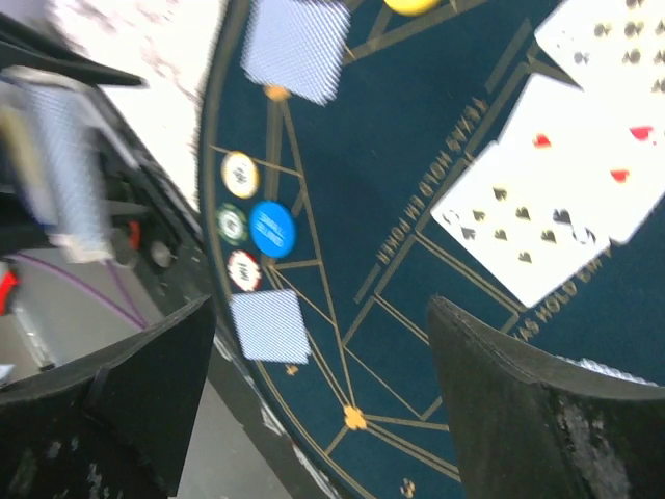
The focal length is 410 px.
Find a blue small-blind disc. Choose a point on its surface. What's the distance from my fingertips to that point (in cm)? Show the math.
Where the fingertips would meet: at (319, 306), depth ~ 14.9 cm
Blue small-blind disc: at (271, 220), depth ~ 36.4 cm
Forward = object depth - fingertip depth = 36.4 - 14.9 = 21.5 cm
Right of the fingertips ~ -5.1 cm
Down from the fingertips ~ -4.8 cm
Total distance = sqrt(forward**2 + right**2 + down**2) = sqrt(21.5**2 + (-5.1)**2 + (-4.8)**2) = 22.6 cm
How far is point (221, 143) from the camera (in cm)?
38.5
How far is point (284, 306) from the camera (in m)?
0.385
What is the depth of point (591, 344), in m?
0.247
